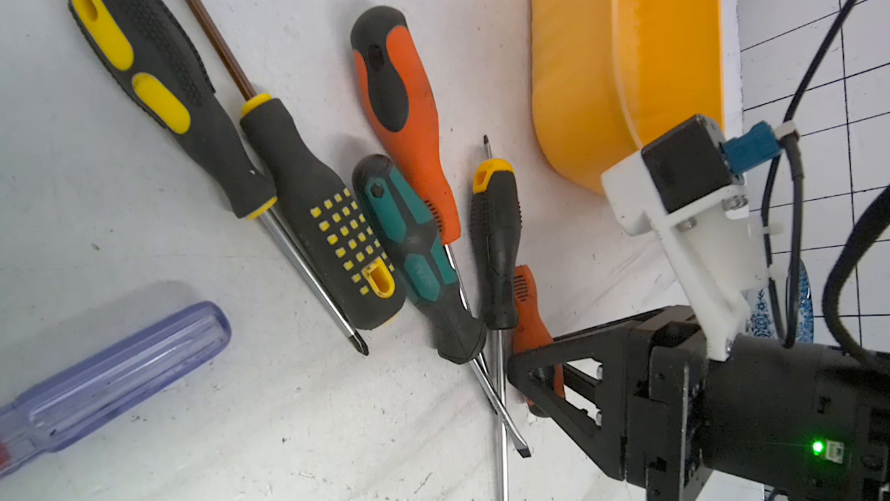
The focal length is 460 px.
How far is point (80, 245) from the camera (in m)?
0.14
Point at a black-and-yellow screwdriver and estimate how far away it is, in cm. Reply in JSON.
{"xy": [141, 43], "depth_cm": 13.6}
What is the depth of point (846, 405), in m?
0.16
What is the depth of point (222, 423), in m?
0.17
